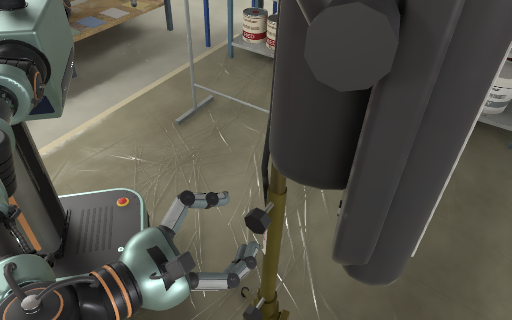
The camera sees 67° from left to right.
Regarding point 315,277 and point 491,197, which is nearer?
point 315,277

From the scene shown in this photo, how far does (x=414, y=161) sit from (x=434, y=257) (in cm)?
173.5

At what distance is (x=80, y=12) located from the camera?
309.4 centimetres

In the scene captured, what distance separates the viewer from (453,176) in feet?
6.928

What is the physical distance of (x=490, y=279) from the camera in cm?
163.3

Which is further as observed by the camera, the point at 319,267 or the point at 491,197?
the point at 491,197

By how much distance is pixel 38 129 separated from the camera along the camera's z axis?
7.612 ft

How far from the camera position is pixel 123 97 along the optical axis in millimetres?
2617

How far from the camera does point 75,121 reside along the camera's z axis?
7.851 feet

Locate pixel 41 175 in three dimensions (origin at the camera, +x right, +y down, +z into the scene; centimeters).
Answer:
(-70.9, 5.1, 127.6)

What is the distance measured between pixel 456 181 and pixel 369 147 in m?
2.161

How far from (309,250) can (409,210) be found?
1.560 meters

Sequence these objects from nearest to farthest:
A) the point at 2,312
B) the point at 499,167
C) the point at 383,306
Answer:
the point at 2,312 → the point at 383,306 → the point at 499,167

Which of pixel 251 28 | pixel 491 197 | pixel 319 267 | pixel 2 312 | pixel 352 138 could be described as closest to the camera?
pixel 352 138

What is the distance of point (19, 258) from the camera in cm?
37.9

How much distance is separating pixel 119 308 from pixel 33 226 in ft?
3.454

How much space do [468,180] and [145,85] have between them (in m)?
2.144

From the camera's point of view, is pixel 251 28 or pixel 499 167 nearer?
pixel 499 167

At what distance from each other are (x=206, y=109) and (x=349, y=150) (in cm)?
235.4

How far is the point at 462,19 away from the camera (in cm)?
14.6

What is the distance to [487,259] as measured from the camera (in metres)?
1.710

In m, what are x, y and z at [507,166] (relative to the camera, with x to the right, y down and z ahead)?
(1.431, 0.037, 2.195)

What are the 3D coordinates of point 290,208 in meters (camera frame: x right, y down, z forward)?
(0.170, 0.239, 1.900)
